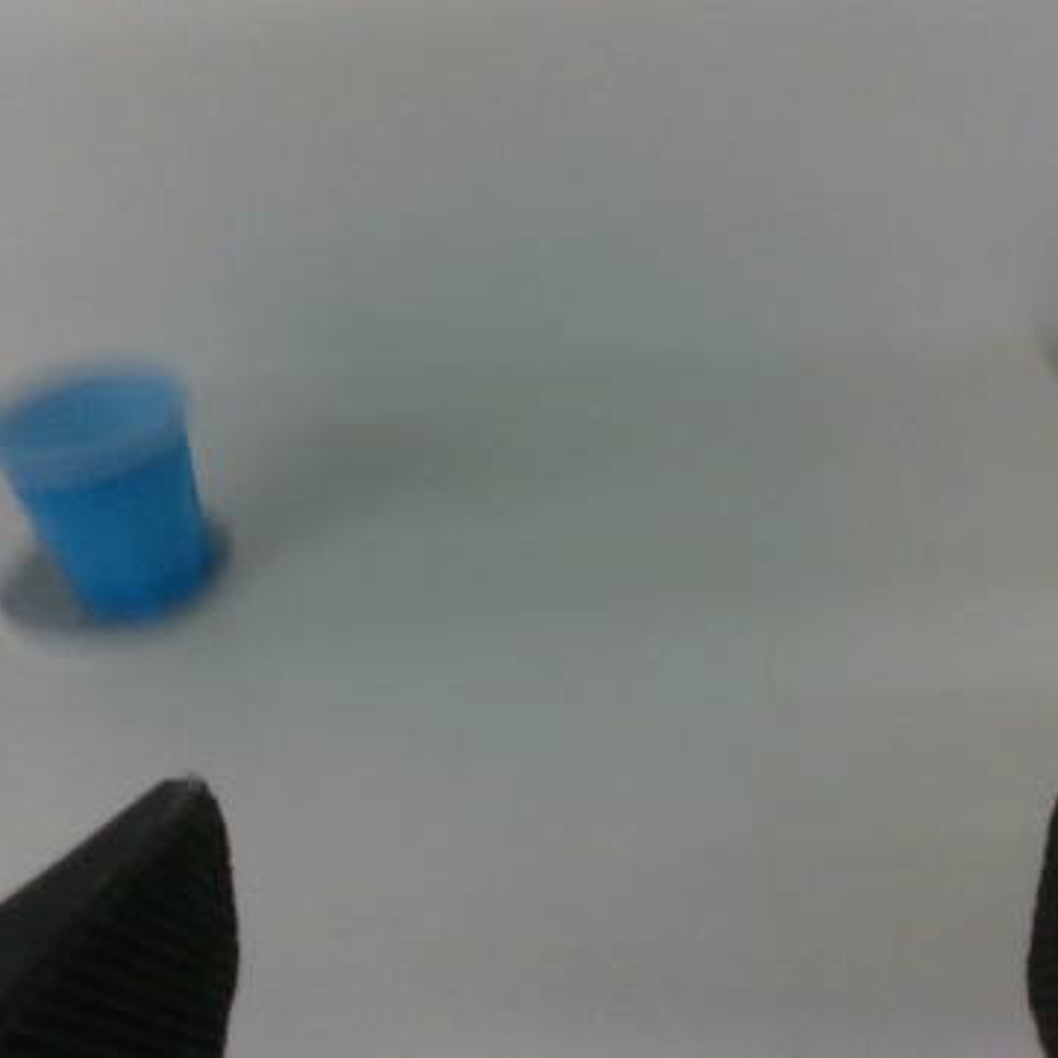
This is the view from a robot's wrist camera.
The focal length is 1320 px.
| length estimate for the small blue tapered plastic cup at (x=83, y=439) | 9.5cm |
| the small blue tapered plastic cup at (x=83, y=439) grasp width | 5.9cm |
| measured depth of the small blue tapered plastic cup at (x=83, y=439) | 49.3cm |
